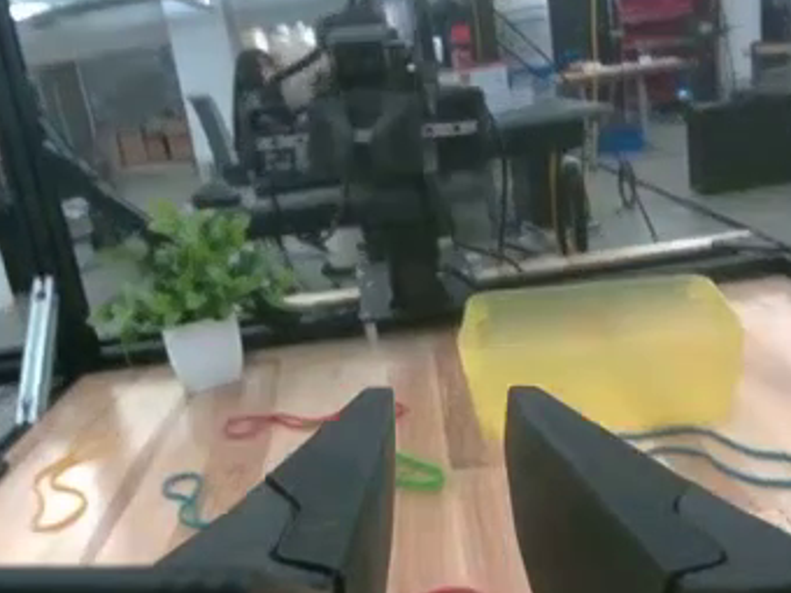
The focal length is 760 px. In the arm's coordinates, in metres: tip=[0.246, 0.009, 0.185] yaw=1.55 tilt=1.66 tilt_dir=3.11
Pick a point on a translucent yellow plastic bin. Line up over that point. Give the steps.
Translucent yellow plastic bin: pixel (626, 343)
Where the gripper would land: below the picture
Offset right in the picture ≈ 0.135 m
Offset up in the picture ≈ 0.366 m
Picture right, in the arm's axes = (cos(yaw), sin(yaw)) = (cos(1.55), sin(1.55)) = (0.021, 1.000)
Picture up, in the arm's axes = (-sin(yaw), cos(yaw)) = (-1.000, 0.021)
Move = offset right × picture right + offset up × picture up = 0.135 × (0.021, 1.000) + 0.366 × (-1.000, 0.021) = (-0.363, 0.143) m
Goal = tip + move = (0.246, 0.009) + (-0.363, 0.143) = (-0.117, 0.152) m
Length of the move = √((-0.363)² + 0.143²) = 0.390 m
Already lined up (within 0.02 m)? 0.390 ≥ 0.02, so no
